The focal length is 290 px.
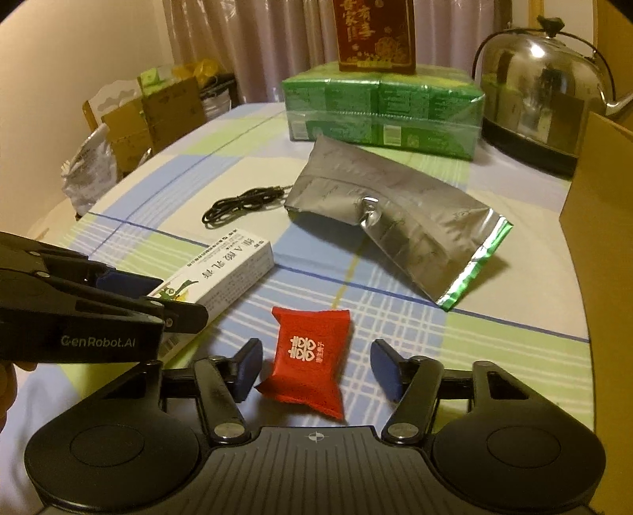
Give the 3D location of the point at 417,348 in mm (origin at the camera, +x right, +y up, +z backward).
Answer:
(61, -44, -165)

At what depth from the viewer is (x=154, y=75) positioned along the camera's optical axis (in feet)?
3.133

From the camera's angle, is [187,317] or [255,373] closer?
[255,373]

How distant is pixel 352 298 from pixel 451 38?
130.3cm

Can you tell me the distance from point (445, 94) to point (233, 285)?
30.9 cm

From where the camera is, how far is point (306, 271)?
21.8 centimetres

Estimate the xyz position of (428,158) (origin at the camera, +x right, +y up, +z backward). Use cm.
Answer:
(14.1, 14.5, -33.2)

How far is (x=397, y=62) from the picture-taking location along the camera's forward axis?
0.310m

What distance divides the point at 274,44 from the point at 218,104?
0.406 metres

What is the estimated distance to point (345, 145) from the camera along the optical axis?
23.9cm

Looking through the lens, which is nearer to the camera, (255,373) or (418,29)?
(255,373)

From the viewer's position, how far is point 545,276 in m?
0.187

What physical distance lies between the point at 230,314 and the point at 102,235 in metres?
0.236

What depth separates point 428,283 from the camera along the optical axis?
0.187 meters

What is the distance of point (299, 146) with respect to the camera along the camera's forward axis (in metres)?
0.383

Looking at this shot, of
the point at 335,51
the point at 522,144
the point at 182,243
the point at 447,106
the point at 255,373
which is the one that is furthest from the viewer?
the point at 335,51

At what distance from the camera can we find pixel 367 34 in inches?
11.48
